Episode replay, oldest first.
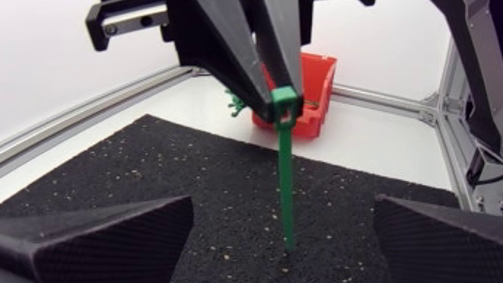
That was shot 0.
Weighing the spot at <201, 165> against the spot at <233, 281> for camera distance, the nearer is the spot at <233, 281>.
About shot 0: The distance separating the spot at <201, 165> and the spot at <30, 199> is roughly 264 mm.
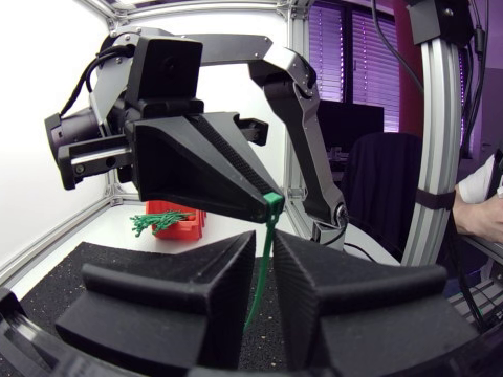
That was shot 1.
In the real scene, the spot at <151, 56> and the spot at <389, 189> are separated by 1159 mm, point to point.
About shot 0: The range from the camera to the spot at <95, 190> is 416 mm.
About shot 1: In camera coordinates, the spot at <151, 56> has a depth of 126 mm.
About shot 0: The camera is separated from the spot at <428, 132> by 709 mm.
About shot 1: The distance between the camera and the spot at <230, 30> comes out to 732 mm.
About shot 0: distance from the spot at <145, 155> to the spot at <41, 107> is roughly 238 mm
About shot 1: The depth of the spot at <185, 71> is 149 mm.
